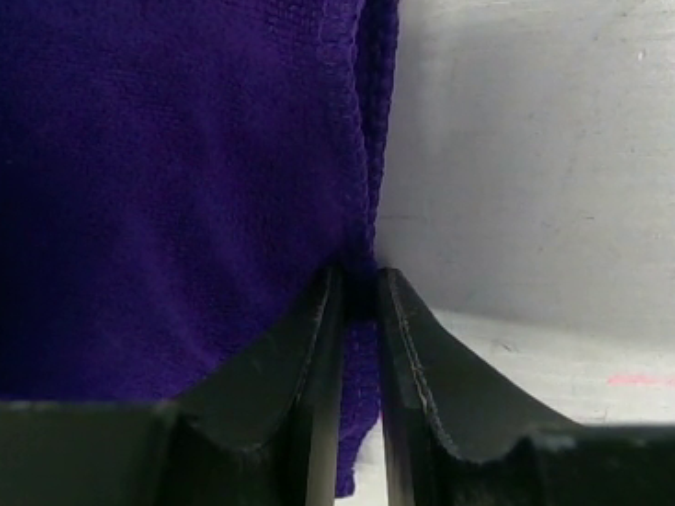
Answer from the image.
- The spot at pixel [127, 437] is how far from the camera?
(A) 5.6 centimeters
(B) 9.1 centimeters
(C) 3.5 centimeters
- (C)
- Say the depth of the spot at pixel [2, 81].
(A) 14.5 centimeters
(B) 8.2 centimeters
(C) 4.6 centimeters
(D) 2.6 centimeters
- (A)
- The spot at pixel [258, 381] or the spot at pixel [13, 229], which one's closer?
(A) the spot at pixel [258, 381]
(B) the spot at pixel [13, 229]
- (A)
